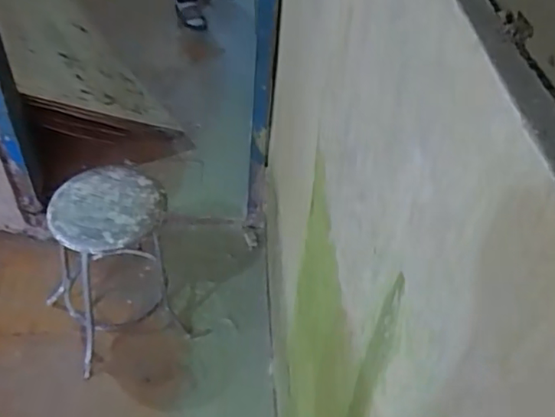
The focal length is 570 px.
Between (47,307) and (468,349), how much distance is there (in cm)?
168.5

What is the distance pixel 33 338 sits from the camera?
1722 millimetres

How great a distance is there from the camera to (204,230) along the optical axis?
1.983 metres

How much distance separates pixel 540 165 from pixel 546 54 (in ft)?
0.261

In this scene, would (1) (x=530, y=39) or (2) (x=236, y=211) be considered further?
(2) (x=236, y=211)

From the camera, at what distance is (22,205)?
186.6 centimetres

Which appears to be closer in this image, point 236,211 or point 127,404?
point 127,404

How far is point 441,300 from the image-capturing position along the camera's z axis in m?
0.362

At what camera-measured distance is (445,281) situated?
0.355 meters

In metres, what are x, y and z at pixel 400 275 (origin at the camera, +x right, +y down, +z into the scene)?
(0.096, 0.052, 0.440)

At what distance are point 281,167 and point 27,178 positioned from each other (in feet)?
2.623

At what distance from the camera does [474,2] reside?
337 mm

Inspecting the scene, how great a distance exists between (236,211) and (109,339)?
592 mm

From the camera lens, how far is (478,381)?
0.303 m

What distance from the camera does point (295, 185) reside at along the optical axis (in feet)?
5.864

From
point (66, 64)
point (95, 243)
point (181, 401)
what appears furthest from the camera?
point (66, 64)

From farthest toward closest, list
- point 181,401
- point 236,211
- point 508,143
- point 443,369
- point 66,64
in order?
1. point 66,64
2. point 236,211
3. point 181,401
4. point 443,369
5. point 508,143

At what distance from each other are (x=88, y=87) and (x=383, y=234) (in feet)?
6.012

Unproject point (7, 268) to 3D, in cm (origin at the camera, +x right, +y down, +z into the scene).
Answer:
(-86.2, 19.2, 186.0)

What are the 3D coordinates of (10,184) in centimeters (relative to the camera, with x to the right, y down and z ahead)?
(-82.0, -7.4, 178.9)

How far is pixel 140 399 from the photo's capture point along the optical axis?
1594 millimetres

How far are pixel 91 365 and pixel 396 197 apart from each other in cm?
138.6

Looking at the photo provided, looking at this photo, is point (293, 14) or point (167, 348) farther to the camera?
point (167, 348)
